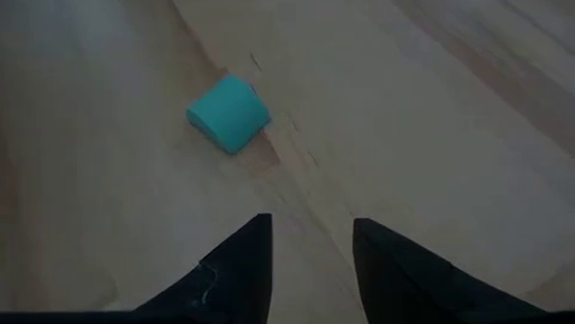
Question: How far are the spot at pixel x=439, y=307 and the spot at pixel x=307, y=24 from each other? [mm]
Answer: 207 mm.

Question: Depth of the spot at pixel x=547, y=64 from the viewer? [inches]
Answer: 8.0 in.

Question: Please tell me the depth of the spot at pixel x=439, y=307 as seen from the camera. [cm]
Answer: 6.1 cm.

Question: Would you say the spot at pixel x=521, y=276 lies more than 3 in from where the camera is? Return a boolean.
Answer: True

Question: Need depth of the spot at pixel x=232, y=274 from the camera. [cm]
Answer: 7.0 cm.

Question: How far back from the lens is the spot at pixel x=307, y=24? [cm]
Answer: 23.8 cm.

